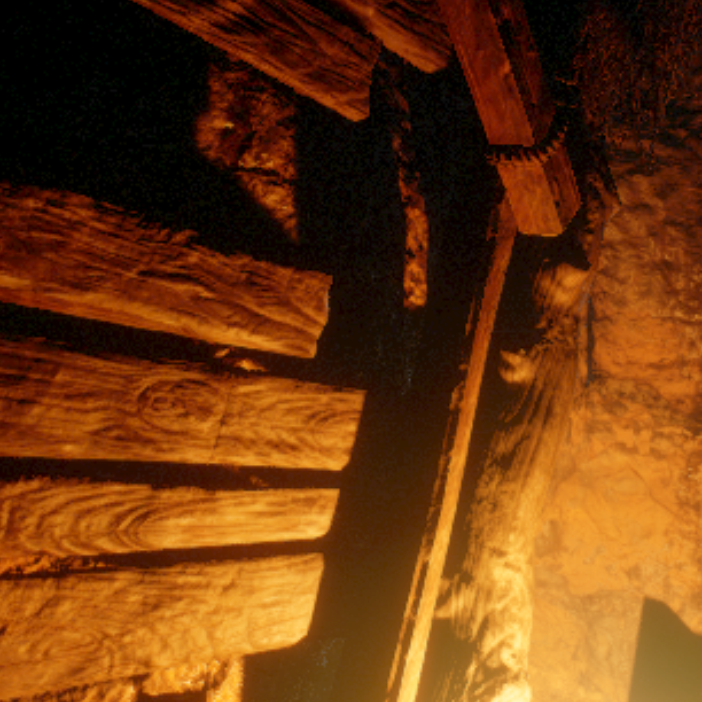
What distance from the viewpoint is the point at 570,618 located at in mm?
4168

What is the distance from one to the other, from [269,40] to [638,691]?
3.68 metres

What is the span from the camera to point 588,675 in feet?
13.4

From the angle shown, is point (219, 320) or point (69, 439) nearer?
point (69, 439)

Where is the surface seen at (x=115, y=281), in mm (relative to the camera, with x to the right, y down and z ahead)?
(-519, -168, 1662)

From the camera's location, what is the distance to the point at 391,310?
2.56m

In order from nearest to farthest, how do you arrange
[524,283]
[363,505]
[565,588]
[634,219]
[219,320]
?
[219,320] → [363,505] → [524,283] → [634,219] → [565,588]

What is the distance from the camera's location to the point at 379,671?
2343mm

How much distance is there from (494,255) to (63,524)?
4.56 ft

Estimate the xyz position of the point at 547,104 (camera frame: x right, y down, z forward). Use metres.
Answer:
(0.60, -0.76, 2.12)

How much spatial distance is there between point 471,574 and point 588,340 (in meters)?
1.71

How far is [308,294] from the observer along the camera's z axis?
2061 mm

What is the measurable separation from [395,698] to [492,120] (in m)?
1.69

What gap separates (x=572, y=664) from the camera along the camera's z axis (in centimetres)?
413

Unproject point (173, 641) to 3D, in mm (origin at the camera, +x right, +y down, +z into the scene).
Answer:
(-426, 677, 1999)

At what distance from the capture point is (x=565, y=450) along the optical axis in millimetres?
3914

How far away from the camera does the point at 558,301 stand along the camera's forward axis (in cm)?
255

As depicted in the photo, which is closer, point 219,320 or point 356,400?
point 219,320

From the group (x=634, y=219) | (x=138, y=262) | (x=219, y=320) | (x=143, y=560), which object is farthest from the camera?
(x=634, y=219)

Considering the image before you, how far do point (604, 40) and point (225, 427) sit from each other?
1912 mm

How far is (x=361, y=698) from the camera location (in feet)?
7.79

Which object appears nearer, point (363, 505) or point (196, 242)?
point (196, 242)

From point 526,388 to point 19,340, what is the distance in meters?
1.62
